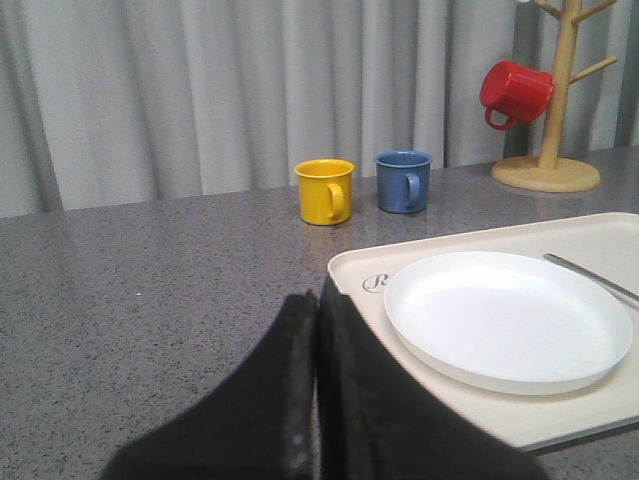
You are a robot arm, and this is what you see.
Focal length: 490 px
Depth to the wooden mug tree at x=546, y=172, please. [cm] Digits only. 75.8
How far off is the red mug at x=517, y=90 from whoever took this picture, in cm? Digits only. 68.0
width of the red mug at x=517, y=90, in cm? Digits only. 9.6
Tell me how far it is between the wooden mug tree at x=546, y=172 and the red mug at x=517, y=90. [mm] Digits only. 152
